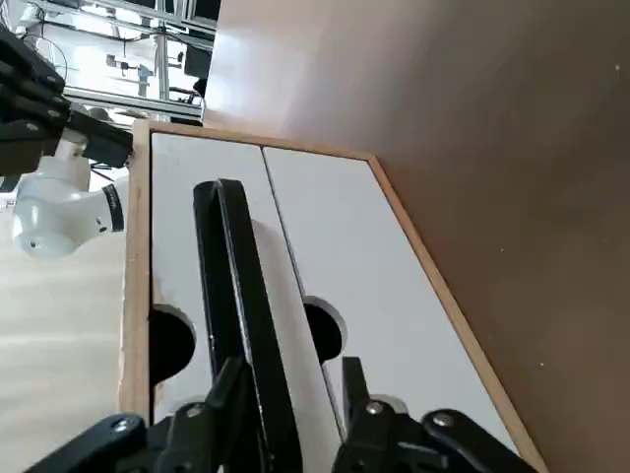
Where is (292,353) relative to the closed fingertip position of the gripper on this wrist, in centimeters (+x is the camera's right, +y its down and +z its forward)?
(-0.3, 0.4, 3.8)

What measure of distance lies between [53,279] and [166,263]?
50.56 inches

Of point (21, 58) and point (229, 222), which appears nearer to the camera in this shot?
point (229, 222)

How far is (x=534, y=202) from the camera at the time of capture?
21.6 centimetres

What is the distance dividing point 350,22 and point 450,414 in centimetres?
42.1

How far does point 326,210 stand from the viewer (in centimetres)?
27.8

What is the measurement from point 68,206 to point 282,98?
416 millimetres

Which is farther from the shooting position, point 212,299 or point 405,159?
point 405,159

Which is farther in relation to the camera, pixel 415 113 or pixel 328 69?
pixel 328 69

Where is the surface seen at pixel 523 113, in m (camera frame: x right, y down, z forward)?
(0.122, -0.074, 0.224)

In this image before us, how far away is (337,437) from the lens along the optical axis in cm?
17.4

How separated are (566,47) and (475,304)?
0.511ft

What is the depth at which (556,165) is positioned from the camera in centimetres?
20.5

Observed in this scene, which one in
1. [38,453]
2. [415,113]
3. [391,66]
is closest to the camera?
[415,113]

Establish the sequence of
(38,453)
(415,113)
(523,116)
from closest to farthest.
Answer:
(523,116)
(415,113)
(38,453)

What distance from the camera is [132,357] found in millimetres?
164

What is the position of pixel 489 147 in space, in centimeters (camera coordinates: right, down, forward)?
(11.2, -5.9, 24.5)

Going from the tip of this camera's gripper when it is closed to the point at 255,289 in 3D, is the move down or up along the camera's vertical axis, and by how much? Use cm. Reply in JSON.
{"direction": "up", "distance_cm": 3.2}

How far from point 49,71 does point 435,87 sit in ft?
0.864

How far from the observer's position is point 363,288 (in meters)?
0.241

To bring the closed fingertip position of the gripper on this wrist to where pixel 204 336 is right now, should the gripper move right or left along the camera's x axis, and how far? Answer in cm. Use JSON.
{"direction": "left", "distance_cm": 4.5}

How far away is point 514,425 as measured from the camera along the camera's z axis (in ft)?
0.702

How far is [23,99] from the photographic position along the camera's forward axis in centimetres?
20.6

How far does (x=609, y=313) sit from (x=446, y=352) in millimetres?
86

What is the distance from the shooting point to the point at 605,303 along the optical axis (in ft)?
0.595

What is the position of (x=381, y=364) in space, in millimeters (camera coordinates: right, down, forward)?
(36, 69, 209)

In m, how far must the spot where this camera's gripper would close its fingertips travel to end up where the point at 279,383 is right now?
0.012
